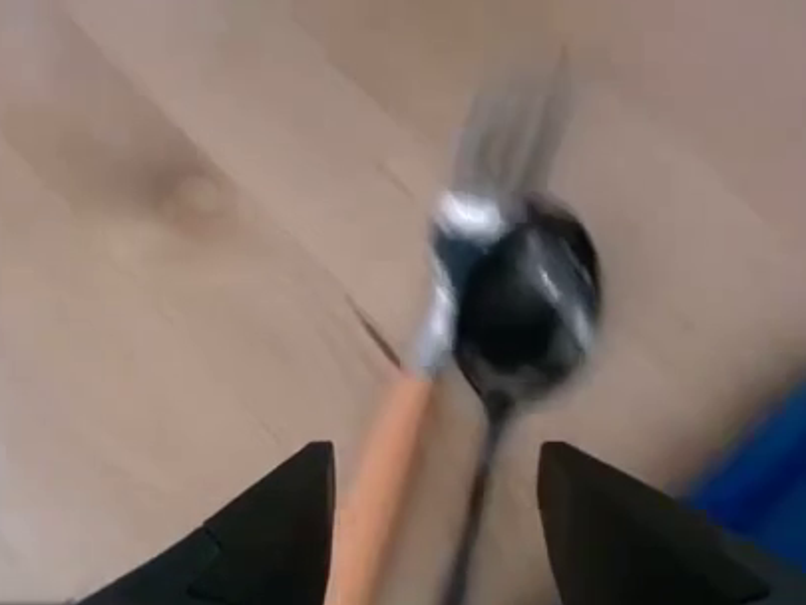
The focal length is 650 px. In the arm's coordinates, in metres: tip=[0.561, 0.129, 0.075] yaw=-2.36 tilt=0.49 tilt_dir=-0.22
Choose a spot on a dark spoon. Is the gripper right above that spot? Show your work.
Dark spoon: pixel (526, 301)
Going straight down, the gripper lands at: (496, 433)
Gap right in the image ≈ 0.010 m
Gap up in the image ≈ 0.037 m
Image right, in the arm's axes = (cos(yaw), sin(yaw)) = (cos(-2.36), sin(-2.36)) = (-0.710, -0.704)
Image up, in the arm's axes = (-sin(yaw), cos(yaw)) = (0.704, -0.710)
Move = gap right × image right + gap up × image up = 0.010 × (-0.710, -0.704) + 0.037 × (0.704, -0.710) = (0.019, -0.033) m
Goal = tip + move = (0.561, 0.129) + (0.019, -0.033) = (0.580, 0.096) m
Length of the move = √(0.019² + (-0.033)²) = 0.038 m
Lined up (within 0.02 m)? 0.038 ≥ 0.02, so no
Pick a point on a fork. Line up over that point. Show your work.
Fork: pixel (387, 496)
Going straight down, the gripper lands at: (496, 433)
Gap right in the image ≈ -0.031 m
Gap up in the image ≈ -0.019 m
Image right, in the arm's axes = (cos(yaw), sin(yaw)) = (cos(-2.36), sin(-2.36)) = (-0.710, -0.704)
Image up, in the arm's axes = (-sin(yaw), cos(yaw)) = (0.704, -0.710)
Move = gap right × image right + gap up × image up = -0.031 × (-0.710, -0.704) + (-0.019) × (0.704, -0.710) = (0.009, 0.035) m
Goal = tip + move = (0.561, 0.129) + (0.009, 0.035) = (0.570, 0.164) m
Length of the move = √(0.009² + 0.035²) = 0.036 m
Lined up before moving (within 0.02 m)? 0.036 ≥ 0.02, so no
